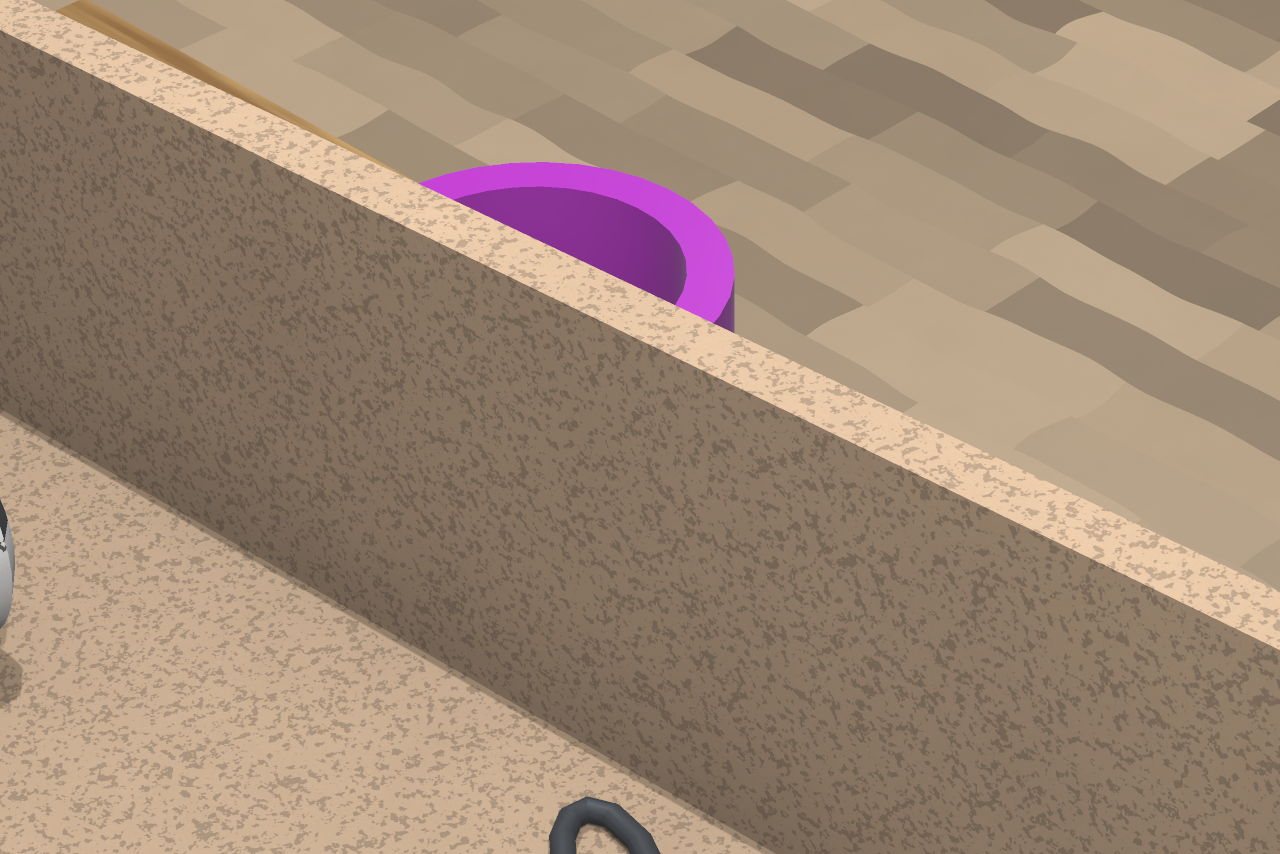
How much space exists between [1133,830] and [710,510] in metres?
0.106

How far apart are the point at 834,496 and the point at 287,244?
5.90 inches

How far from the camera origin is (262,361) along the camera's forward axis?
76.7cm

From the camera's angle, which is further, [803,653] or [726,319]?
[726,319]

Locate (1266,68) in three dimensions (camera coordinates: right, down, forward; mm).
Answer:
(394, -226, 2156)

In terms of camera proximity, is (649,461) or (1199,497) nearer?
(649,461)

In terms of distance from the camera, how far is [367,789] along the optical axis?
0.742 metres

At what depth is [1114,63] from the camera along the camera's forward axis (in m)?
2.164

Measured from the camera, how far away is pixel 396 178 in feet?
2.369

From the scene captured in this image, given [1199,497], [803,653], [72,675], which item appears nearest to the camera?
[803,653]

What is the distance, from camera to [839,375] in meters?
1.899

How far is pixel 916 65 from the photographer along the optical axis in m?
2.166

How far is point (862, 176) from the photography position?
6.767 feet

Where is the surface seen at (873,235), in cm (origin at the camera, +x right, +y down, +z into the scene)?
(13.7, -11.2, 201.1)

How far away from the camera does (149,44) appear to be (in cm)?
100.7

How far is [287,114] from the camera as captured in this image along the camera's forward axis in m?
0.974

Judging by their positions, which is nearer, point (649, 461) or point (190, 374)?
point (649, 461)

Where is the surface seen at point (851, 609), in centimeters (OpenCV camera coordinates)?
(4.1, 3.6, 66.9)

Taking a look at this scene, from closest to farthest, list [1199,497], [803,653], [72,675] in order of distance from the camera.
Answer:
[803,653], [72,675], [1199,497]

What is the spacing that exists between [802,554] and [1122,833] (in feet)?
0.270

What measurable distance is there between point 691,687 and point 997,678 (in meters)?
0.088

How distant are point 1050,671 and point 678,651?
102 millimetres

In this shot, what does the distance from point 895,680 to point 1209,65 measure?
60.90 inches
